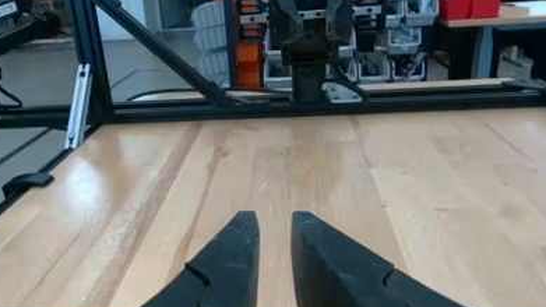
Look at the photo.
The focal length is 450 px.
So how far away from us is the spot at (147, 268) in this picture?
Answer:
About 38.0 cm.
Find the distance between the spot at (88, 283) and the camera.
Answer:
About 36.1 cm.
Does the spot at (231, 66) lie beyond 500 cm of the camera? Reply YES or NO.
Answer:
NO.
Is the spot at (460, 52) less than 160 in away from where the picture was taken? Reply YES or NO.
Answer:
YES.
